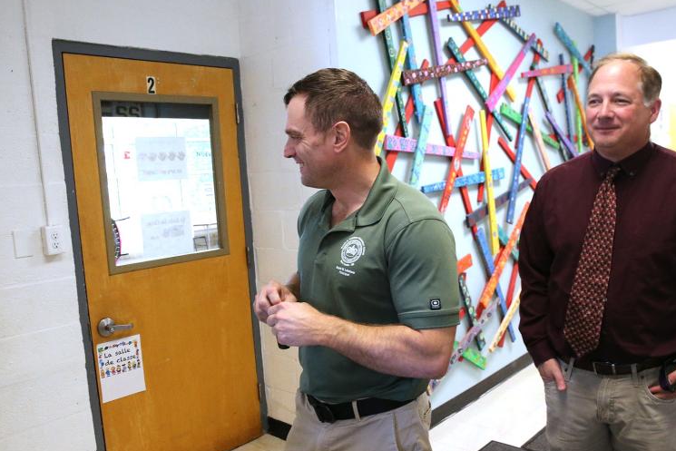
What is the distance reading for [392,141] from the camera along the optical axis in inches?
110

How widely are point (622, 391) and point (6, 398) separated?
213cm

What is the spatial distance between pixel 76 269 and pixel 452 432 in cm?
202

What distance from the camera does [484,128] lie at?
11.6ft

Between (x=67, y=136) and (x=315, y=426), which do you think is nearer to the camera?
(x=315, y=426)

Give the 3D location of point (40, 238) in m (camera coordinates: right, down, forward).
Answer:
(-1.16, 0.05, 2.28)

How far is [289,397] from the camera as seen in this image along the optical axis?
118 inches

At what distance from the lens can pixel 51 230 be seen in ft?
7.50

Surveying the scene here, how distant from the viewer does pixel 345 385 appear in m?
1.36

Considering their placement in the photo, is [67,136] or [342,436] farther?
[67,136]

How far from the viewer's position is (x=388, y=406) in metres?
1.35

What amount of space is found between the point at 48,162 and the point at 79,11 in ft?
2.08

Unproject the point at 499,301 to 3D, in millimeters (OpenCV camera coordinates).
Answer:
(1046, 494, 3724)

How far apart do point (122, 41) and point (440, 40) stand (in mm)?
1638

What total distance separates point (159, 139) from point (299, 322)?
1.76m

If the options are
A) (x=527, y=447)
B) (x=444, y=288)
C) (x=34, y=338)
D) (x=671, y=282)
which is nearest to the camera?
(x=444, y=288)

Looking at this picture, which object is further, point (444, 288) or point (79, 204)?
point (79, 204)

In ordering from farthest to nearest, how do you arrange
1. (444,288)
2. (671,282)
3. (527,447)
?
1. (527,447)
2. (671,282)
3. (444,288)

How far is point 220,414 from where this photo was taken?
293 centimetres

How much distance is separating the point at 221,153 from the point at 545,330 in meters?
1.81

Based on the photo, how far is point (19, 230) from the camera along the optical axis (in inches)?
87.5

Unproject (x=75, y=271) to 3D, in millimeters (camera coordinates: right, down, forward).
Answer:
(-1076, 191, 2389)

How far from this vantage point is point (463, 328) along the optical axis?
11.2 ft
